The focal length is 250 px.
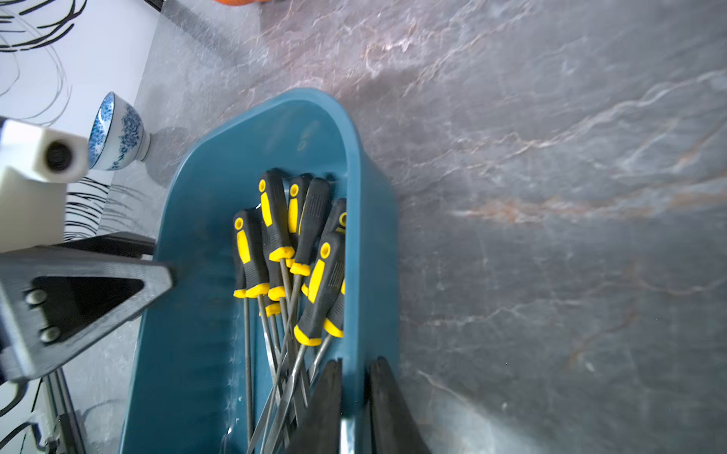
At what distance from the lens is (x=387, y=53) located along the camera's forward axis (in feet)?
0.58

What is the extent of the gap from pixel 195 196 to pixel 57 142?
88 mm

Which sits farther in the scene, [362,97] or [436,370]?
[362,97]

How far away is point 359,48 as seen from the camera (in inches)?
7.63

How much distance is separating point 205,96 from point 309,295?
0.32 metres

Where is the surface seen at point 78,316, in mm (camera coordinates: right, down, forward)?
(-168, 51, 153)

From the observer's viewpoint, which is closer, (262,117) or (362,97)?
(262,117)

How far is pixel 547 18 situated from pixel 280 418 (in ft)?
0.81

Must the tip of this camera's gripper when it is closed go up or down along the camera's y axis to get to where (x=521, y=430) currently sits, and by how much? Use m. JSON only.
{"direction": "down", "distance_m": 0.028}

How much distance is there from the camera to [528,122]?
0.12 meters

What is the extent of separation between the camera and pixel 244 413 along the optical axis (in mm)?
182

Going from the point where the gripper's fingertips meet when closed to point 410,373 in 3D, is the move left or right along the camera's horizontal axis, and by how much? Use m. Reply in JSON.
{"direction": "right", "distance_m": 0.027}

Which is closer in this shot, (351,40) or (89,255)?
(89,255)

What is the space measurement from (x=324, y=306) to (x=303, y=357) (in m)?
0.03

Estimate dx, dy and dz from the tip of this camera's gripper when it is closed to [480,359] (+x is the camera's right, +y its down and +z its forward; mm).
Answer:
(56, 6, 21)

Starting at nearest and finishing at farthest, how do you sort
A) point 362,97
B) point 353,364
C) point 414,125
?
point 353,364
point 414,125
point 362,97

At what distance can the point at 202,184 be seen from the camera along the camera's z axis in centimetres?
18.1

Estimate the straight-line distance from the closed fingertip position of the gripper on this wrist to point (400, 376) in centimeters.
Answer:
5.1

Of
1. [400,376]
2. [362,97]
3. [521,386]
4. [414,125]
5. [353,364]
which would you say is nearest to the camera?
[353,364]

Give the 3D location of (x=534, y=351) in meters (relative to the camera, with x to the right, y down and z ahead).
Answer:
(0.074, 0.049, 0.106)

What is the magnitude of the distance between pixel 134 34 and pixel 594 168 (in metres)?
0.82

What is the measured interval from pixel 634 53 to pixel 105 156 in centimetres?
54.9

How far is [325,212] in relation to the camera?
0.532ft

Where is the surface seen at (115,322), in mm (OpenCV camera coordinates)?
(-143, 53, 151)

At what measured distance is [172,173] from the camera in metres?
0.35

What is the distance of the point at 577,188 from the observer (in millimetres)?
108

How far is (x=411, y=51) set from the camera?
0.550ft
